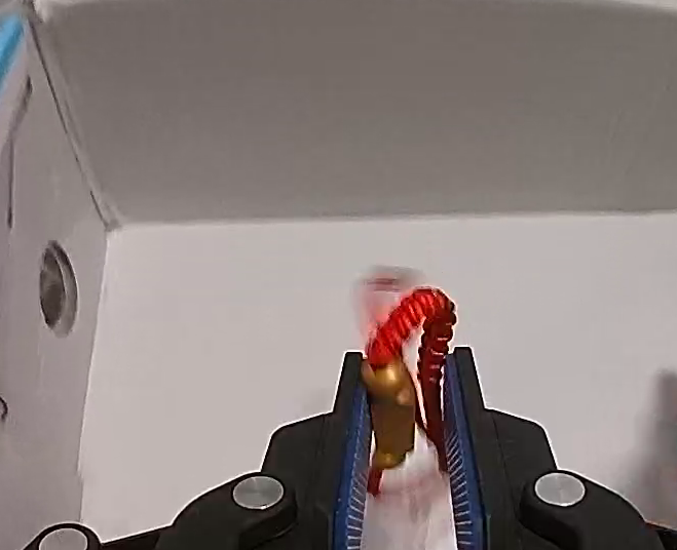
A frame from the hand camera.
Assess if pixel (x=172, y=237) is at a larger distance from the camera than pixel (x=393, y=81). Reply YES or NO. YES
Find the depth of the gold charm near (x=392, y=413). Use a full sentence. The photo places the gold charm near (x=392, y=413) at a depth of 116 millimetres.
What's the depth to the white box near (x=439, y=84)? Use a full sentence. Seen from the camera, the white box near (x=439, y=84) lies at a depth of 216 millimetres.
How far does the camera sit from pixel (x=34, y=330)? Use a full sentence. Relative to the camera, pixel (x=34, y=330) sits at a depth of 189 millimetres.
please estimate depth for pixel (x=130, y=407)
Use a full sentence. The z-distance from the camera to pixel (x=130, y=407) is 229 millimetres.
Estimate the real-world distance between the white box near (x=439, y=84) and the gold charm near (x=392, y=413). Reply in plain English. Straight-line distance, the white box near (x=439, y=84) to the gold charm near (x=392, y=413): 139 millimetres.
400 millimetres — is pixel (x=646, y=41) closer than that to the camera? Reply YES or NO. YES
